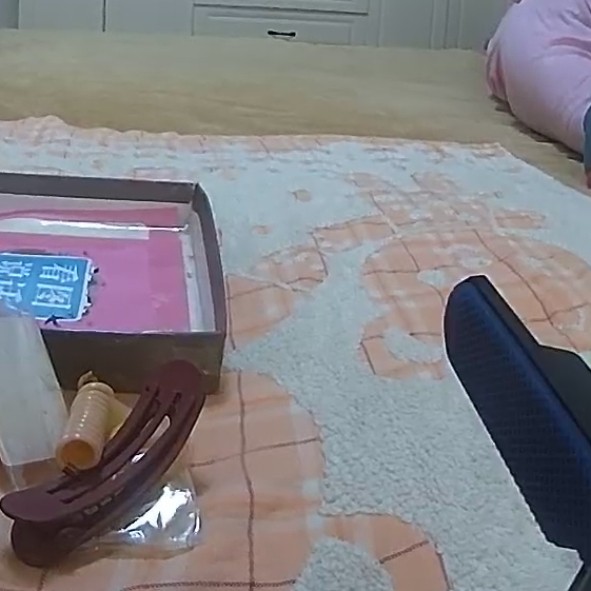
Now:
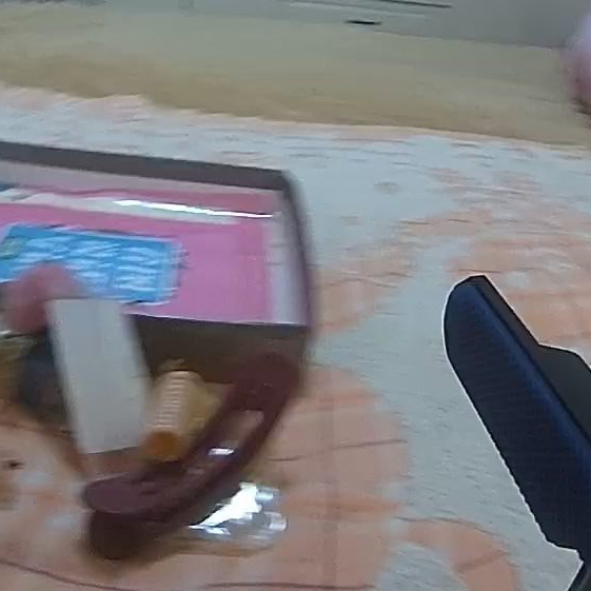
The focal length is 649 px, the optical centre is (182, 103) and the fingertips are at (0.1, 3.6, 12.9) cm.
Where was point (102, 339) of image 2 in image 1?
[19, 355]
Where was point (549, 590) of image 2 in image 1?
[478, 577]
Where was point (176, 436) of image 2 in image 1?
[90, 445]
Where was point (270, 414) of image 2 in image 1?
[181, 419]
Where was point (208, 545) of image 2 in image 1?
[128, 548]
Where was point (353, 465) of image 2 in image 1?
[270, 465]
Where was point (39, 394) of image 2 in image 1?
out of view
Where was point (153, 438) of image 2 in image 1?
[68, 448]
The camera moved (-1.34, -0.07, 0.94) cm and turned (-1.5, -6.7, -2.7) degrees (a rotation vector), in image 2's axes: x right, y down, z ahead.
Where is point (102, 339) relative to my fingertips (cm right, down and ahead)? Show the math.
In image 1: (19, 355)
Lens distortion: too large to triangulate
Depth: about 27.0 cm
Right of the camera: about -3.5 cm
Down from the camera: about 10.4 cm
From the fingertips = (right, down, depth) - fingertips = (-3.5, 10.4, 27.0) - (0.1, 3.6, 12.9) = (-3.6, 6.8, 14.1) cm
Between the fingers? no
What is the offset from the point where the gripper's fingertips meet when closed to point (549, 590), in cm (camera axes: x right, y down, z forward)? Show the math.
In image 1: (478, 577)
Lens distortion: too large to triangulate
Depth: about 15.9 cm
Right of the camera: about 13.6 cm
Down from the camera: about 18.1 cm
From the fingertips = (right, down, depth) - fingertips = (13.6, 18.1, 15.9) - (0.1, 3.6, 12.9) = (13.5, 14.5, 3.0) cm
Between the fingers? no
